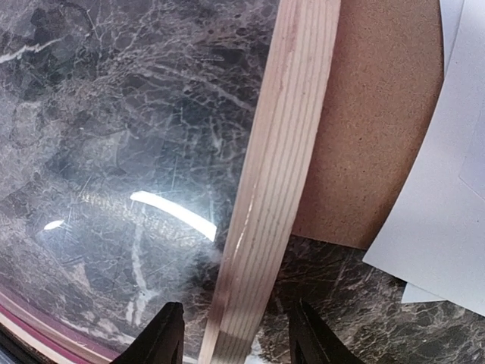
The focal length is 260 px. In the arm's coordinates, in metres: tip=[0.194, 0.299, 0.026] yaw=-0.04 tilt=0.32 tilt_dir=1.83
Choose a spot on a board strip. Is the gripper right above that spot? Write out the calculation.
Board strip: pixel (289, 110)
Going straight down, the gripper lands at: (236, 314)
Gap right in the image ~ 0.017 m
Gap up in the image ~ 0.076 m
Image right, in the arm's axes = (cos(yaw), sin(yaw)) = (cos(-0.04), sin(-0.04)) = (0.999, -0.040)
Image up, in the arm's axes = (-sin(yaw), cos(yaw)) = (0.040, 0.999)
Move = gap right * image right + gap up * image up = 0.017 * (0.999, -0.040) + 0.076 * (0.040, 0.999) = (0.020, 0.075) m
Goal = tip + move = (0.194, 0.299) + (0.020, 0.075) = (0.214, 0.374) m
Length of the move = sqrt(0.020**2 + 0.075**2) = 0.078 m
Lined up (within 0.02 m)? 0.078 >= 0.02, so no
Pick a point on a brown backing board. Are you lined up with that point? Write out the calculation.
Brown backing board: pixel (386, 75)
Going straight down, the gripper lands at: (236, 314)
Gap right in the image ~ 0.057 m
Gap up in the image ~ 0.093 m
Image right, in the arm's axes = (cos(yaw), sin(yaw)) = (cos(-0.04), sin(-0.04)) = (0.999, -0.040)
Image up, in the arm's axes = (-sin(yaw), cos(yaw)) = (0.040, 0.999)
Move = gap right * image right + gap up * image up = 0.057 * (0.999, -0.040) + 0.093 * (0.040, 0.999) = (0.061, 0.091) m
Goal = tip + move = (0.194, 0.299) + (0.061, 0.091) = (0.255, 0.390) m
Length of the move = sqrt(0.061**2 + 0.091**2) = 0.110 m
Lined up (within 0.02 m)? 0.110 >= 0.02, so no
